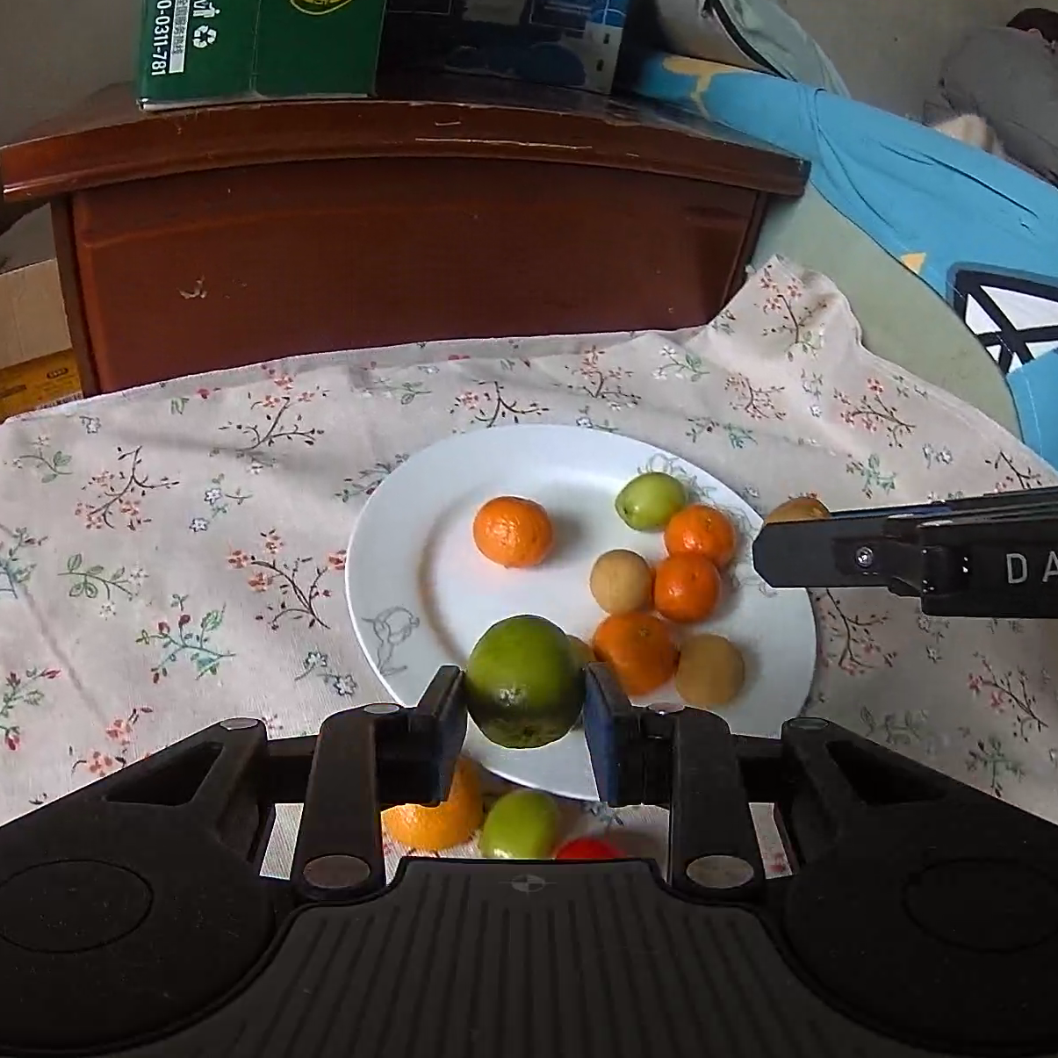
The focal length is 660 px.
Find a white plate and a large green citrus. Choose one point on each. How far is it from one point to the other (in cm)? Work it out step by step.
White plate: pixel (423, 550), depth ≈ 27.7 cm
Large green citrus: pixel (523, 676), depth ≈ 13.9 cm
Offset across the image ≈ 4.9 cm
Depth offset = 27.7 - 13.9 = 13.8 cm
Total distance = sqrt(offset across the image^2 + depth offset^2) = sqrt(4.9^2 + 13.8^2) = 14.6 cm
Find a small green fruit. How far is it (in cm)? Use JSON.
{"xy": [519, 824], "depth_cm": 18.5}
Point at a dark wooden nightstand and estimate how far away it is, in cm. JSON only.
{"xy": [398, 250], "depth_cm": 33.6}
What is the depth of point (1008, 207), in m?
0.270
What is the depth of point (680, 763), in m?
0.088
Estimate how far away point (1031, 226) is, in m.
0.260
